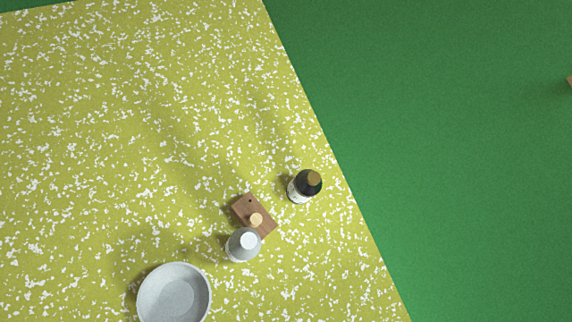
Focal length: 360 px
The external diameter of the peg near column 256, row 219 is 1.0 in.
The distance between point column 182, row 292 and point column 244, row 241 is 9.6 in.
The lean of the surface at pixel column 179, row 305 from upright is 90 degrees.
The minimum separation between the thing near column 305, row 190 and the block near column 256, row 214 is 2.9 in.
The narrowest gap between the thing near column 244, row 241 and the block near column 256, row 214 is 0.3 in.
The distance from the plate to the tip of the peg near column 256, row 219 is 1.5 in.
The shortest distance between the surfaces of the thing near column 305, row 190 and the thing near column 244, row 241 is 5.4 in.
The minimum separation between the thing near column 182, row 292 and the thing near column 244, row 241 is 2.4 in.
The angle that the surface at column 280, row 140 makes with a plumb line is 90 degrees.
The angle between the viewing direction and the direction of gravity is 22 degrees.
